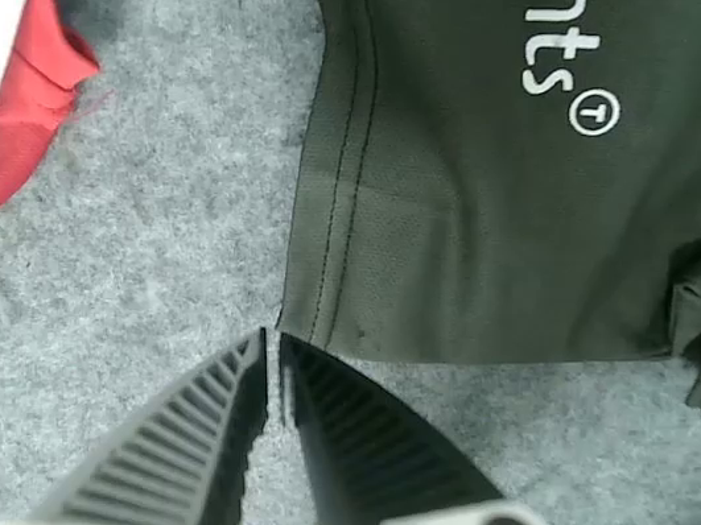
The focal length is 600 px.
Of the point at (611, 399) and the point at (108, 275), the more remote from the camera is the point at (611, 399).
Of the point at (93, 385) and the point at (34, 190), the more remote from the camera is the point at (93, 385).
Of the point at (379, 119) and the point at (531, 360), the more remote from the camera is the point at (531, 360).
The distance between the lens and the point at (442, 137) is 16.0 centimetres.
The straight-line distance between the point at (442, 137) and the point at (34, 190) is 10.8 centimetres.
